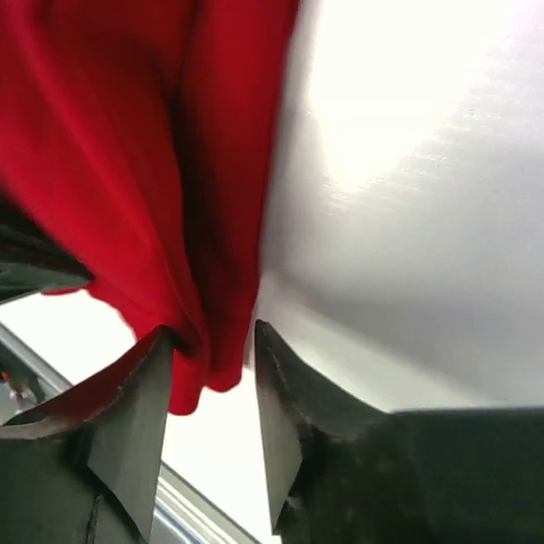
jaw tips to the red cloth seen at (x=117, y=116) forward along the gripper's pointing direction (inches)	1.1
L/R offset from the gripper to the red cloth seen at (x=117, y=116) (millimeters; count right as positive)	-25
